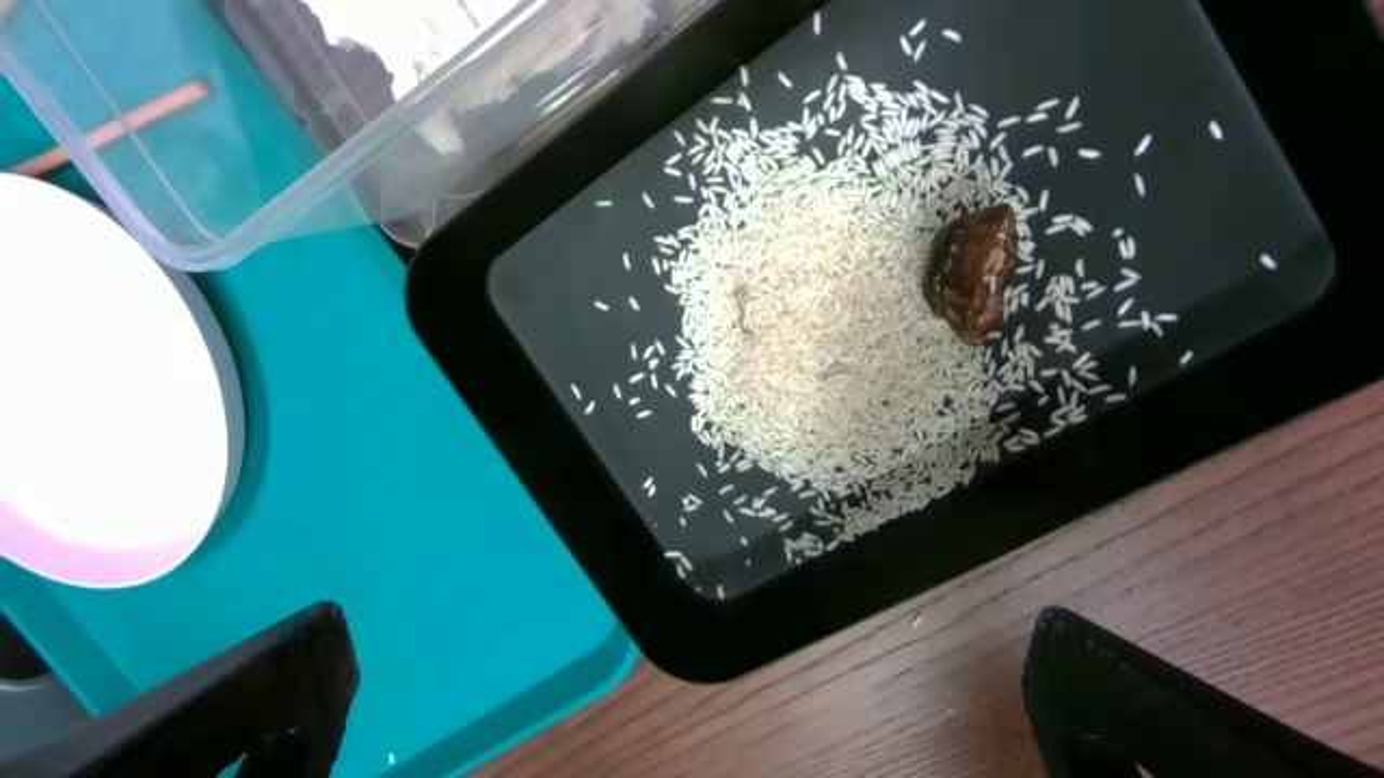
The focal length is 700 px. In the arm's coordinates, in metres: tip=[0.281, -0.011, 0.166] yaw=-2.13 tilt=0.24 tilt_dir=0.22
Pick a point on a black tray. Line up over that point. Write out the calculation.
Black tray: at (1285, 370)
Going straight down, the gripper lands at: (769, 365)
Gap right in the picture ~ 0.159 m
Gap up in the picture ~ 0.010 m
Picture right, in the arm's axes = (cos(yaw), sin(yaw)) = (cos(-2.13), sin(-2.13)) = (-0.531, -0.848)
Picture up, in the arm's axes = (-sin(yaw), cos(yaw)) = (0.848, -0.531)
Move = gap right * picture right + gap up * picture up = 0.159 * (-0.531, -0.848) + 0.010 * (0.848, -0.531) = (-0.076, -0.140) m
Goal = tip + move = (0.281, -0.011) + (-0.076, -0.140) = (0.205, -0.151) m
Distance to move = sqrt((-0.076)**2 + (-0.140)**2) = 0.159 m
Lined up before moving (within 0.02 m)? 0.159 >= 0.02, so no
